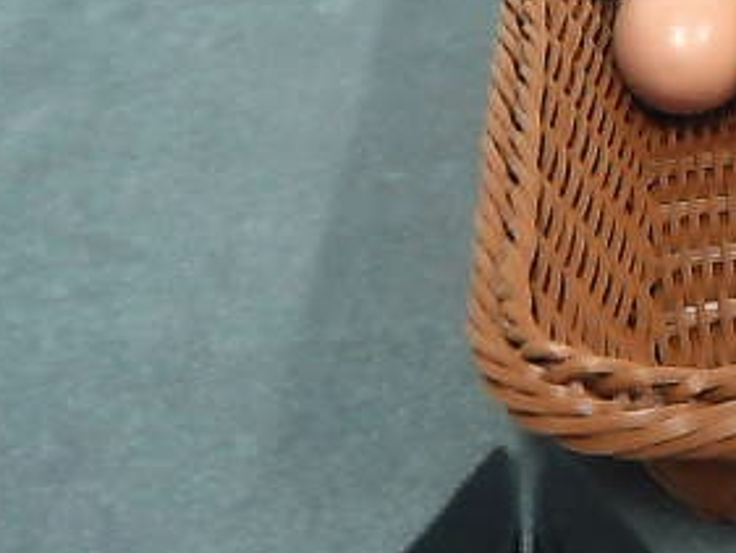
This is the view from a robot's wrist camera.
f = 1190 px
- what depth is the pale pink fruit at (690, 35) at
A rough figure will do.
- 322mm
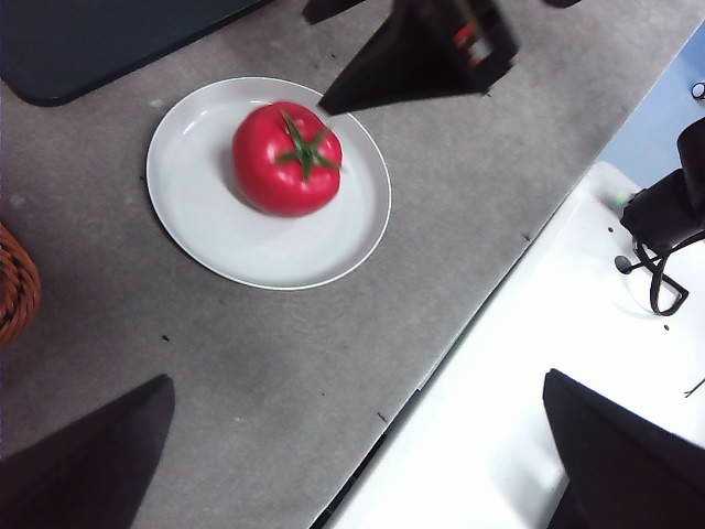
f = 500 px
- what depth is the plate at (209, 222) at
A rough figure will do.
- 373mm
